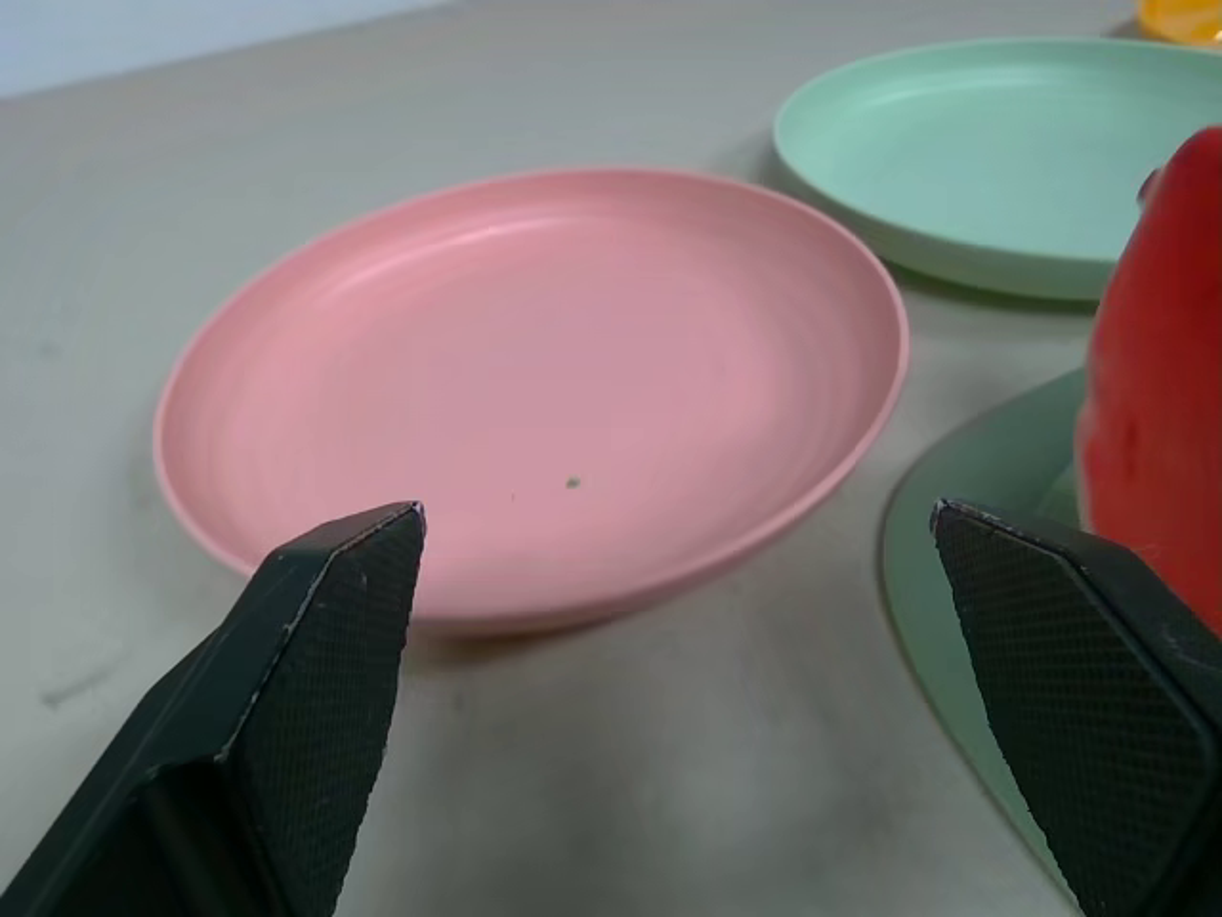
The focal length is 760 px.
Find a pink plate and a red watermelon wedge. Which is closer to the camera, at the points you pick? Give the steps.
Pink plate: pixel (621, 371), depth ≈ 22.1 cm
Red watermelon wedge: pixel (1148, 444), depth ≈ 12.1 cm
Compare the depths: 12.1 < 22.1
Closer to the camera: red watermelon wedge
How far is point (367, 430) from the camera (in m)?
0.211
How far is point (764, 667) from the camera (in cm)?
15.1
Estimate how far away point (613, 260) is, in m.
0.263
